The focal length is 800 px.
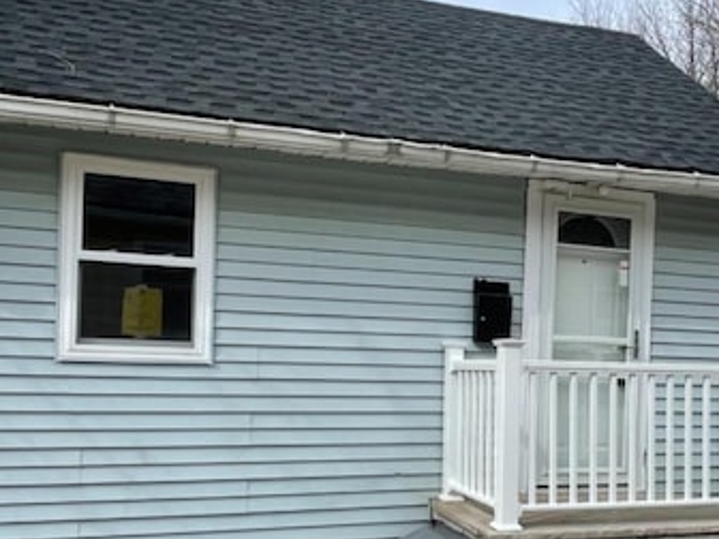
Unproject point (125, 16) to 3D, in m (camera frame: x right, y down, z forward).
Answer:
(-1.51, -1.64, 5.71)

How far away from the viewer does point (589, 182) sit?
206 inches

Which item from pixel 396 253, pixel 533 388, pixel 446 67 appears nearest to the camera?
pixel 533 388

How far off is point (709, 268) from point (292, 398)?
3.13m

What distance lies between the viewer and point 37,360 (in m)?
4.61

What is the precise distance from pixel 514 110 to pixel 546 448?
2327 mm

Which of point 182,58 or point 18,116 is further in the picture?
point 182,58

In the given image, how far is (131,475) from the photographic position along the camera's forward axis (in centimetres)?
466

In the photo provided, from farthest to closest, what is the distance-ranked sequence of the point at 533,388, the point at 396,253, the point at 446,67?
the point at 446,67 > the point at 396,253 > the point at 533,388

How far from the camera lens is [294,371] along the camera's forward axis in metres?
4.90

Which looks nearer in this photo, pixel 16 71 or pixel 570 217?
pixel 16 71

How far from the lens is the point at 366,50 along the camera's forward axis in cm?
607

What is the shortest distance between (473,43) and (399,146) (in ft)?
7.91

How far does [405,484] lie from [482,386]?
959 mm

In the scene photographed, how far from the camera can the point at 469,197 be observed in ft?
17.1

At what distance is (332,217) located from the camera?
16.5 feet

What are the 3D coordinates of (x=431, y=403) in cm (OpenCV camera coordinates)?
(46, 86, 505)

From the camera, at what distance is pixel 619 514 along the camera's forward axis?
14.6 ft

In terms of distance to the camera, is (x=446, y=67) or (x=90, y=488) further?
(x=446, y=67)

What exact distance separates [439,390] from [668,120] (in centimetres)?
280

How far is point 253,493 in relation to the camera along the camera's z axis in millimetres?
4777

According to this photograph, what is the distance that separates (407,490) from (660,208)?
2.65m

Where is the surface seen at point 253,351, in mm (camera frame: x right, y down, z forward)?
(-618, 499, 4860)
